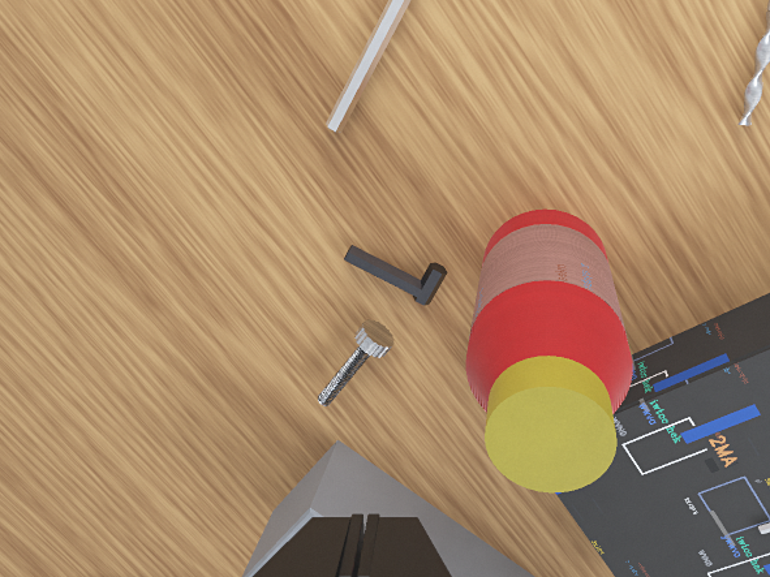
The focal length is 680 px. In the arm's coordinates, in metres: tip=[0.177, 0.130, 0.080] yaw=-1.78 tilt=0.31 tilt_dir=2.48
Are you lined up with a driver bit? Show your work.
Driver bit: at (383, 30)
Where the gripper would land: (459, 224)
Offset right in the picture ≈ -0.025 m
Offset up in the picture ≈ 0.067 m
Picture right, in the arm's axes = (cos(yaw), sin(yaw)) = (cos(-1.78), sin(-1.78)) = (-0.208, -0.978)
Picture up, in the arm's axes = (-sin(yaw), cos(yaw)) = (0.978, -0.208)
Move = offset right × picture right + offset up × picture up = -0.025 × (-0.208, -0.978) + 0.067 × (0.978, -0.208) = (0.071, 0.011) m
Goal = tip + move = (0.177, 0.130) + (0.071, 0.011) = (0.248, 0.141) m
Length of the move = √(0.071² + 0.011²) = 0.072 m
Lined up (within 0.02 m)? 0.072 ≥ 0.02, so no
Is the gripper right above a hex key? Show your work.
Hex key: at (398, 276)
Where the gripper would land: (459, 224)
Offset right in the picture ≈ -0.022 m
Offset up in the picture ≈ -0.019 m
Picture right, in the arm's axes = (cos(yaw), sin(yaw)) = (cos(-1.78), sin(-1.78)) = (-0.208, -0.978)
Picture up, in the arm's axes = (-sin(yaw), cos(yaw)) = (0.978, -0.208)
Move = offset right × picture right + offset up × picture up = -0.022 × (-0.208, -0.978) + (-0.019) × (0.978, -0.208) = (-0.014, 0.025) m
Goal = tip + move = (0.177, 0.130) + (-0.014, 0.025) = (0.163, 0.155) m
Length of the move = √((-0.014)² + 0.025²) = 0.029 m
Lined up (within 0.02 m)? 0.029 ≥ 0.02, so no
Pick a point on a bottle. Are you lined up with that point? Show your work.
Bottle: at (549, 352)
Where the gripper would land: (459, 224)
Offset right in the picture ≈ 0.031 m
Offset up in the picture ≈ 0.000 m
Picture right, in the arm's axes = (cos(yaw), sin(yaw)) = (cos(-1.78), sin(-1.78)) = (-0.208, -0.978)
Picture up, in the arm's axes = (-sin(yaw), cos(yaw)) = (0.978, -0.208)
Move = offset right × picture right + offset up × picture up = 0.031 × (-0.208, -0.978) + 0.000 × (0.978, -0.208) = (-0.006, -0.030) m
Goal = tip + move = (0.177, 0.130) + (-0.006, -0.030) = (0.171, 0.100) m
Length of the move = √((-0.006)² + (-0.030)²) = 0.031 m
Lined up (within 0.02 m)? 0.031 ≥ 0.02, so no
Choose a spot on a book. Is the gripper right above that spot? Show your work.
Book: at (756, 452)
Where the gripper would land: (459, 224)
Offset right in the picture ≈ 0.105 m
Offset up in the picture ≈ -0.066 m
Picture right, in the arm's axes = (cos(yaw), sin(yaw)) = (cos(-1.78), sin(-1.78)) = (-0.208, -0.978)
Picture up, in the arm's axes = (-sin(yaw), cos(yaw)) = (0.978, -0.208)
Move = offset right × picture right + offset up × picture up = 0.105 × (-0.208, -0.978) + (-0.066) × (0.978, -0.208) = (-0.086, -0.089) m
Goal = tip + move = (0.177, 0.130) + (-0.086, -0.089) = (0.091, 0.041) m
Length of the move = √((-0.086)² + (-0.089)²) = 0.124 m
Lined up (within 0.02 m)? 0.124 ≥ 0.02, so no
